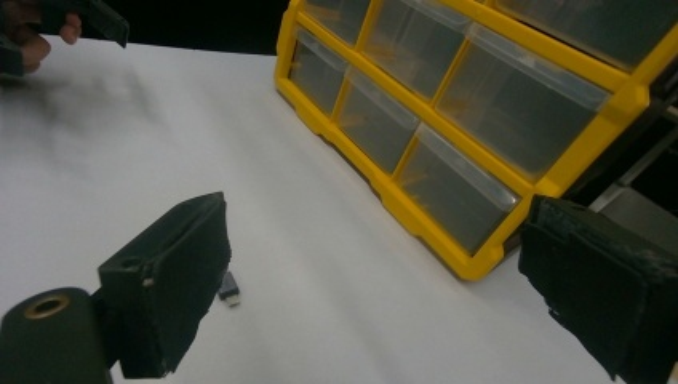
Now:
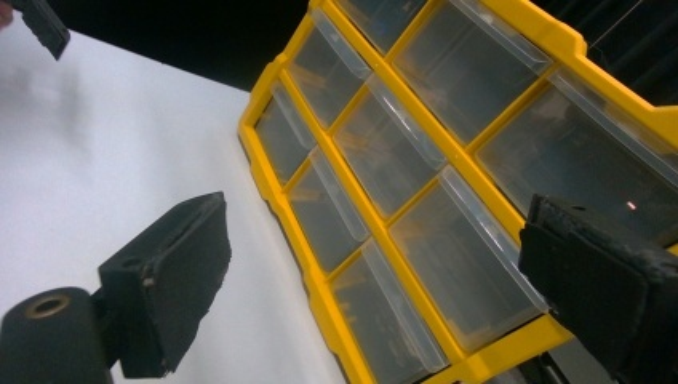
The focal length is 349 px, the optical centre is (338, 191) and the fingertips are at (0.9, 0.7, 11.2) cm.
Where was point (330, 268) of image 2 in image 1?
[392, 167]
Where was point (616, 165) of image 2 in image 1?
out of view
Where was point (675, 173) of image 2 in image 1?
out of view
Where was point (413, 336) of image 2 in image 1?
[483, 188]
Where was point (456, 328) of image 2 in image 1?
[521, 169]
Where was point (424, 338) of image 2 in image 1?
[493, 186]
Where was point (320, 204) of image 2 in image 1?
[367, 126]
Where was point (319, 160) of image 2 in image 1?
[355, 77]
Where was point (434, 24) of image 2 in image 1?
out of view
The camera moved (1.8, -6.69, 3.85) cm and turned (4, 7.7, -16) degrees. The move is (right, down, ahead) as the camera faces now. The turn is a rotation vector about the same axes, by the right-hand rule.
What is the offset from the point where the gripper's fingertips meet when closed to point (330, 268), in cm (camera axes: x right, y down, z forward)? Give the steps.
Same point in image 1: (392, 167)
Lens distortion: small
Corrected for the turn = (392, 167) rotated by (-4, -7.7, 16) degrees = (346, 200)
Shift in y = 200 - 268 = -68 px
Pixels from centre = 200 - 191 = 9 px
Depth = (focal length * move down - pixels from centre * move ahead) / shift = (349 * (-6.69) - 9 * 3.85) / (-68) = (-2334.81 - 34.65) / (-68) = -2369.46 / (-68) = 34.8 cm
Right of the camera = (x - centre x) * depth / focal length = (330 - 338) * 34.8 / 349 = -0.8 cm
Down from the camera = (y - centre y) * depth / focal length = (268 - 191) * 34.8 / 349 = 7.7 cm
From the fingertips = (right, down, depth) - fingertips = (-0.8, 7.7, 34.8) - (0.9, 0.7, 11.2) = (-1.7, 7.0, 23.6) cm
Between the fingers? no
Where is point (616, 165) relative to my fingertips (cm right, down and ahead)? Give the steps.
Same point in image 1: out of view, so can't triangulate
Depth by eye ≈ 20.4 cm
Right of the camera ≈ 16.5 cm
Down from the camera ≈ -1.5 cm
From the fingertips = (right, down, depth) - fingertips = (16.5, -1.5, 20.4) - (0.9, 0.7, 11.2) = (15.6, -2.2, 9.2) cm
Between the fingers? no
